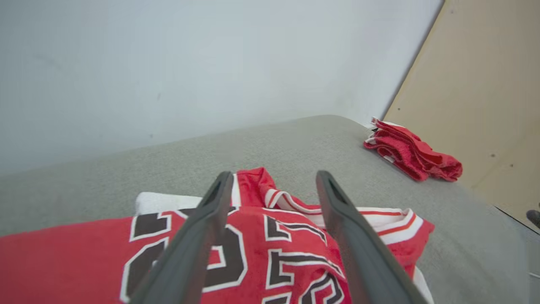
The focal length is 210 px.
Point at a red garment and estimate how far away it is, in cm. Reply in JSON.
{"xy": [400, 146], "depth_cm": 37.0}
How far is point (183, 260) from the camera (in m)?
0.060
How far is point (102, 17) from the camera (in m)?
0.335
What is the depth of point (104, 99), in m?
0.399
